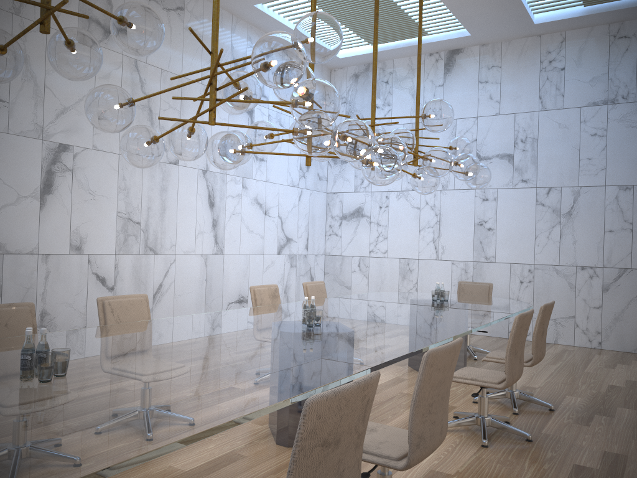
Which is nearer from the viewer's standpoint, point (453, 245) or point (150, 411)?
point (150, 411)

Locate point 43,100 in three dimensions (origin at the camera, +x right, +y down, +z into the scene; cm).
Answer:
(-301, -152, 604)

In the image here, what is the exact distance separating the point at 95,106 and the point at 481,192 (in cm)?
753

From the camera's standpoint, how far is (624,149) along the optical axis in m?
8.33

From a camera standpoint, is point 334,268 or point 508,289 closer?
point 508,289

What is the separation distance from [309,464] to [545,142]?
841 centimetres

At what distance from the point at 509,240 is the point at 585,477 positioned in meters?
6.00

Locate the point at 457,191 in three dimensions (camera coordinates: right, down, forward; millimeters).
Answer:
(2441, -835, 9685)

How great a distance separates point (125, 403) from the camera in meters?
2.07

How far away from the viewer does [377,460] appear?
2630 mm

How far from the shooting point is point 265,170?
9.42 m

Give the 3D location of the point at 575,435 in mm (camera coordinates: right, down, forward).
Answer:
(2050, 1569, 4396)

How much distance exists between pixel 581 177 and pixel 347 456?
7990 millimetres

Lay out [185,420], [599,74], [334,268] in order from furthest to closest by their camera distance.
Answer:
[334,268] > [599,74] > [185,420]

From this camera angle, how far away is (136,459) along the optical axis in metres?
1.56

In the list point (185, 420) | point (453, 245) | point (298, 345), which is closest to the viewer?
point (185, 420)

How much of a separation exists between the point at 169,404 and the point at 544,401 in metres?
4.13

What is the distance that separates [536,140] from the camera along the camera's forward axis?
9009mm

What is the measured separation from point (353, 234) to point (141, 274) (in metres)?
4.68

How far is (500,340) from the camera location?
29.5 ft

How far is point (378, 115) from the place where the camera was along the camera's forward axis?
1055 cm

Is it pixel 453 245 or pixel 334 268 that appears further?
pixel 334 268

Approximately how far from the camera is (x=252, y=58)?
2.75 metres
